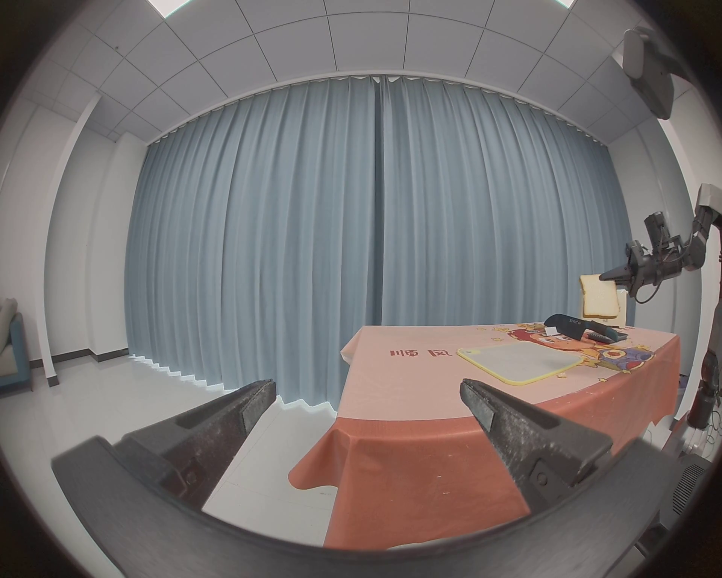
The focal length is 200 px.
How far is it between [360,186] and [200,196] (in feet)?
4.757

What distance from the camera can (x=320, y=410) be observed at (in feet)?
4.143

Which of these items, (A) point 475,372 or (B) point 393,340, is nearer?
(A) point 475,372

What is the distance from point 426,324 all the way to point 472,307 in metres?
0.329

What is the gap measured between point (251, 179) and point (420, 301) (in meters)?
1.582

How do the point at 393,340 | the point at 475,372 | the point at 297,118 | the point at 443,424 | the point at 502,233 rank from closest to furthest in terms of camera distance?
the point at 443,424
the point at 475,372
the point at 393,340
the point at 502,233
the point at 297,118

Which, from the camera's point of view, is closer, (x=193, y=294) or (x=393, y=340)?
(x=393, y=340)

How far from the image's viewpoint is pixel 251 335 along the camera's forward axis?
1.311m

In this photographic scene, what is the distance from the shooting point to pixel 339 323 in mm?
1230

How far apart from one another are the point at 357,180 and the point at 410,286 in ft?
2.643

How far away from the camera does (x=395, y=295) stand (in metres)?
1.229

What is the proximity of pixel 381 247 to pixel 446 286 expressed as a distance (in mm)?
489

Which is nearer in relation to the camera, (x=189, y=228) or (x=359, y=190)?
(x=359, y=190)

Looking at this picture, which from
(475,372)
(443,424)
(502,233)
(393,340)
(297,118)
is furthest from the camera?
(297,118)

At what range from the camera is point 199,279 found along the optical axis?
1.328 metres

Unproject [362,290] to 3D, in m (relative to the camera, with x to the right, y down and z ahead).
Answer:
(0.014, 0.010, 1.219)

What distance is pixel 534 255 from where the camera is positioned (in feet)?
3.814

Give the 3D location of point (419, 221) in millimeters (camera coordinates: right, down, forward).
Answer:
(382, -439, 1214)

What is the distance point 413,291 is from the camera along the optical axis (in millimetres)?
1216

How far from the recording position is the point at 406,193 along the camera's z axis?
123.1cm

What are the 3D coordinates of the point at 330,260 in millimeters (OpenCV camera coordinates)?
(-198, -189, 1267)

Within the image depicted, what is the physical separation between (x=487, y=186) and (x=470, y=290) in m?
0.789

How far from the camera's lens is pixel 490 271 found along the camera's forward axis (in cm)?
118.9
